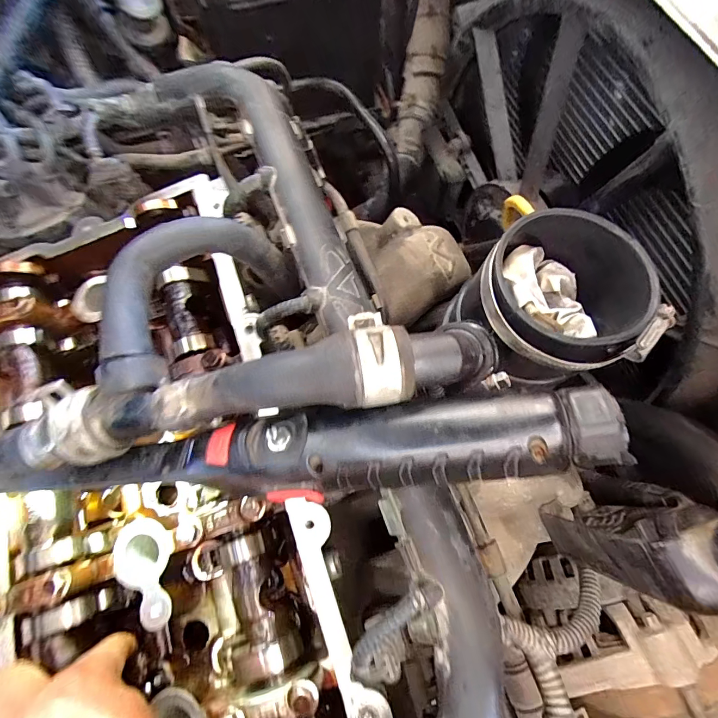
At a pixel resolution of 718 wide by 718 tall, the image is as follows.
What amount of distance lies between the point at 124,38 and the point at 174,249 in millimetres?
236

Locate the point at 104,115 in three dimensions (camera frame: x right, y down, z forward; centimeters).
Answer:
(-19.1, -18.3, 28.8)

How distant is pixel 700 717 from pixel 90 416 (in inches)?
13.70

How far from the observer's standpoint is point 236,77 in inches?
10.58

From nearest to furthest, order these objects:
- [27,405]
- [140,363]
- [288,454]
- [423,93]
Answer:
[288,454] < [140,363] < [27,405] < [423,93]

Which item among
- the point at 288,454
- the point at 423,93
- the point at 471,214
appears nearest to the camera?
the point at 288,454

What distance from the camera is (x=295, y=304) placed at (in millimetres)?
210

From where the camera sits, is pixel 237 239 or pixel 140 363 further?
pixel 237 239

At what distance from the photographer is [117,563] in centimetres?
23.6

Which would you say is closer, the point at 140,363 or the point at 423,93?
the point at 140,363

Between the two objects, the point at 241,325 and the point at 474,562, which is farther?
the point at 241,325

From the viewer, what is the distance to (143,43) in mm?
311

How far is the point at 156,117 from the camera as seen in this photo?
29.7cm

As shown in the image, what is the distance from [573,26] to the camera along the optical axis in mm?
277

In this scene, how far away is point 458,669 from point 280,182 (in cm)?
26.4

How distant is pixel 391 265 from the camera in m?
0.275

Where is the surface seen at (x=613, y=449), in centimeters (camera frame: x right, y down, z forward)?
(8.6, 3.0, 13.0)

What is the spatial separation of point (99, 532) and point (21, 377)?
0.119 metres

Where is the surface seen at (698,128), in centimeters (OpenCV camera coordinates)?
(20.5, -13.9, 23.2)

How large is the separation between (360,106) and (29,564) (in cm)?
45.6

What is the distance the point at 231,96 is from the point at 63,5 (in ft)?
0.577

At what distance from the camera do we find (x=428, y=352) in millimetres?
153

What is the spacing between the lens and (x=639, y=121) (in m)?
0.307
